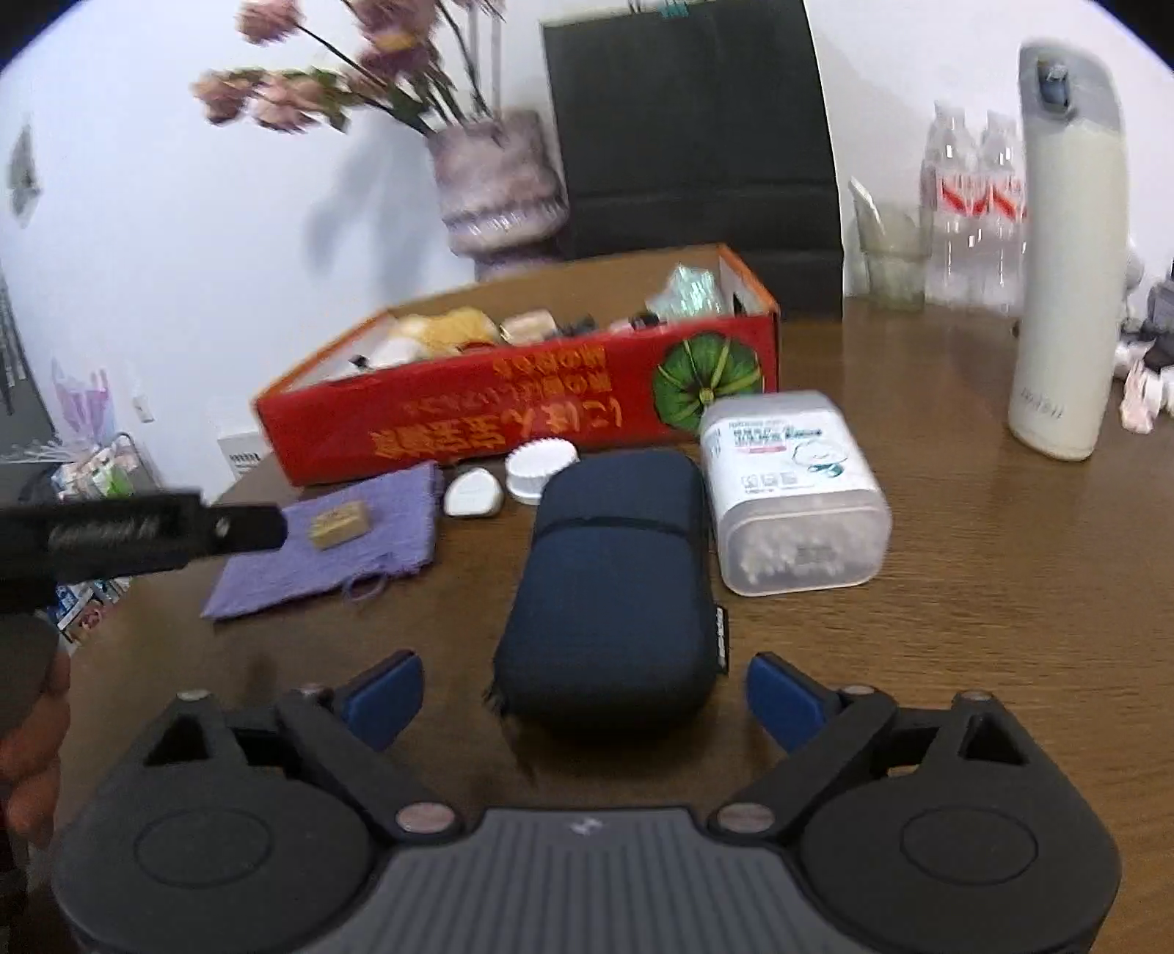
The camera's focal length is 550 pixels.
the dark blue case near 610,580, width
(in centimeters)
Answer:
6.4cm
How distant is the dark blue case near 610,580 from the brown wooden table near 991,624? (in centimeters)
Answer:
14.0cm
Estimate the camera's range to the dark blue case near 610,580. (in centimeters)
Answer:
16.8cm
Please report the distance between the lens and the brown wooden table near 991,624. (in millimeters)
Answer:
155mm
